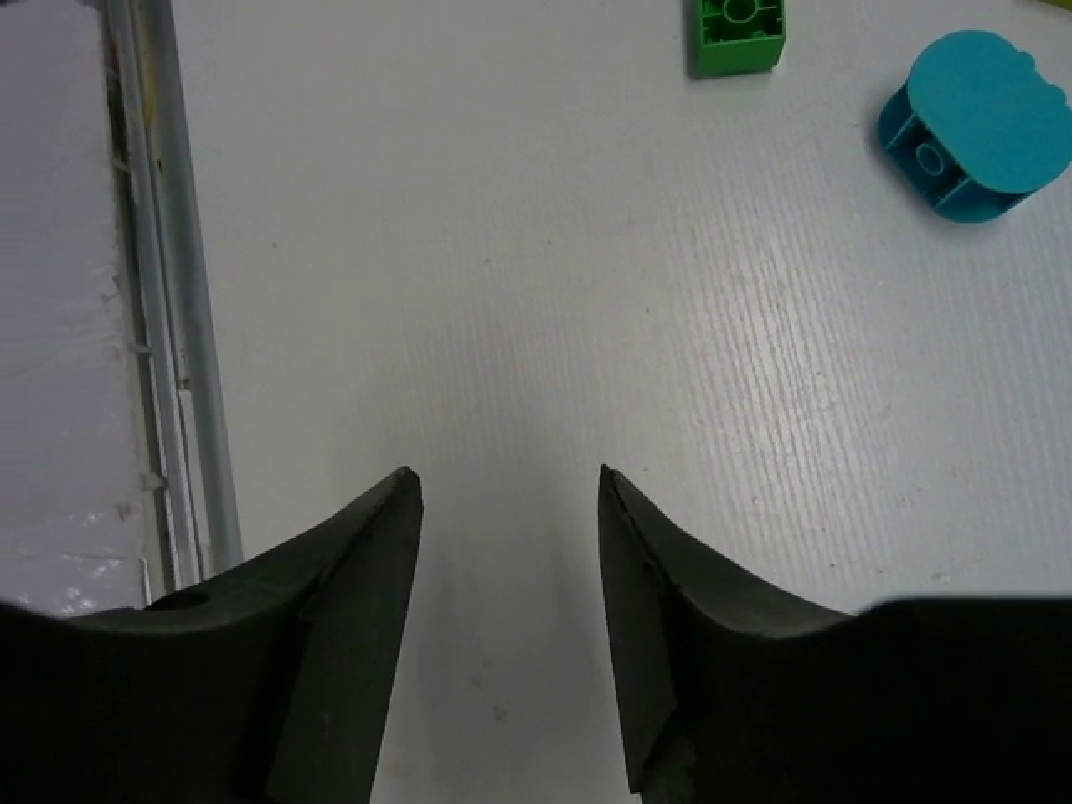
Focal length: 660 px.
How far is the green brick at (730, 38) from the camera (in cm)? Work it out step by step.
Physical size ≈ 3.3 cm
Endpoints: (699, 38), (784, 38)
Size in pixels = 784 − 699 = 85 px
Depth = focal length × physical size / size in pixels = 660 × 3.3 / 85 = 25.6 cm
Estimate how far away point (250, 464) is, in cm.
29.6
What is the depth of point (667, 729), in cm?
7.4
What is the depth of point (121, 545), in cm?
29.9
